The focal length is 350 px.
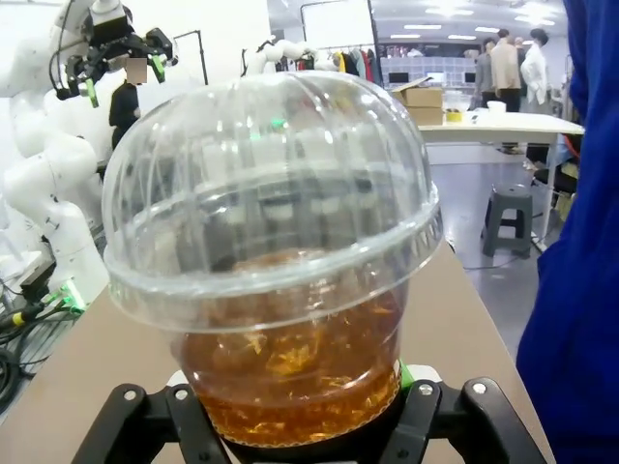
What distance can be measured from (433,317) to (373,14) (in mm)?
5095

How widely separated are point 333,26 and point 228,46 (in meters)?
2.437

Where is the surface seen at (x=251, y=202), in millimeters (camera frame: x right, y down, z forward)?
(-13, -8, 76)

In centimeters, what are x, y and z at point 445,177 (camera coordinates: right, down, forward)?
(142.9, -67.2, 349.5)

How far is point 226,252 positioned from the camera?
2.99 inches

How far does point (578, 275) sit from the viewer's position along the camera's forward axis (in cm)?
28.6

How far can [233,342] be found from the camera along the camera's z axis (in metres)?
0.082

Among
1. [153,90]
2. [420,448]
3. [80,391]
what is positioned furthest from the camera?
[153,90]

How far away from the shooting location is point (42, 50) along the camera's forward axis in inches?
20.29

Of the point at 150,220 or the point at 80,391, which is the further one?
the point at 80,391

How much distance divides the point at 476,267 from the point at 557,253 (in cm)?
174.7

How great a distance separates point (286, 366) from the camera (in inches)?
3.32

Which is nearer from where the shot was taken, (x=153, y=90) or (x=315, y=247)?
(x=315, y=247)

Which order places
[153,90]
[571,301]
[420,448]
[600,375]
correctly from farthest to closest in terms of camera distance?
1. [153,90]
2. [571,301]
3. [600,375]
4. [420,448]

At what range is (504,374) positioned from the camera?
0.298 metres

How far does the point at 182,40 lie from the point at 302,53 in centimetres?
92.2

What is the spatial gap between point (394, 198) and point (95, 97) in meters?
0.414

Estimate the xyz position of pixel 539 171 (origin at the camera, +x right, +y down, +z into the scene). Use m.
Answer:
(1.725, -0.522, 2.223)

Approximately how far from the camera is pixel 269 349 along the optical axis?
0.083 meters

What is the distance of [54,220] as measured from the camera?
0.638 metres

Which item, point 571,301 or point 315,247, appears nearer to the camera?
point 315,247

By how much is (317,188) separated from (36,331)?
36.78 inches

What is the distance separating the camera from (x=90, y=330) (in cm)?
44.5
